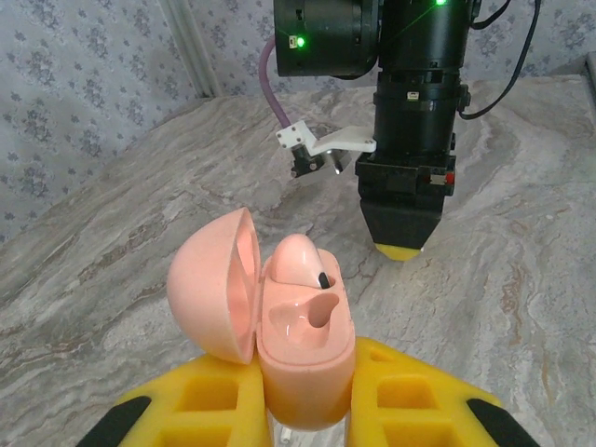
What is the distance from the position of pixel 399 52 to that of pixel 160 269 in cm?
30.8

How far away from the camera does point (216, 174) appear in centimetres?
51.7

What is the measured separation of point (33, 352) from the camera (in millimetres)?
339

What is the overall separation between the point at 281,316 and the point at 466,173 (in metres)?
0.371

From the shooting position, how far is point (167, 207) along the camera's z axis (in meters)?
0.481

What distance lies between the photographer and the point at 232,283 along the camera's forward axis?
7.4cm

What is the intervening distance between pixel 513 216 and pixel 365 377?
322 mm

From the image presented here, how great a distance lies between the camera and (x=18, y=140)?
53.3 centimetres

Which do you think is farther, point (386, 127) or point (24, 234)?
point (24, 234)

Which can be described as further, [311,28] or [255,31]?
[255,31]

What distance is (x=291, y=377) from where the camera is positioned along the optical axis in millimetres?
67

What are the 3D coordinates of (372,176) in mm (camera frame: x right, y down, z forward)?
(48, -33, 250)

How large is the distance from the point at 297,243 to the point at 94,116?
0.680 meters

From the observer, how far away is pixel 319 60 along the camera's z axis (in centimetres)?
23.0

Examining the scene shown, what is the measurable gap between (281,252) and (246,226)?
0.040 ft

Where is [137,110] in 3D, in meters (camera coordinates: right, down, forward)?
(-0.323, -0.222, 0.710)

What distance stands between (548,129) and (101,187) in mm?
623

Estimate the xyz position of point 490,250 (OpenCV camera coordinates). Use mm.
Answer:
(161, 22, 311)

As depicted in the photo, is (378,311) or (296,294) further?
(378,311)

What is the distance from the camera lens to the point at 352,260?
33.7 cm

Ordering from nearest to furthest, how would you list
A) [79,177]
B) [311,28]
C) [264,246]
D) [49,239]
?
[311,28] < [264,246] < [49,239] < [79,177]

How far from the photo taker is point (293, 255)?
0.295 feet

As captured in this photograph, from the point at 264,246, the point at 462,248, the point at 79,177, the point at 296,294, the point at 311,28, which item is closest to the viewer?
the point at 296,294
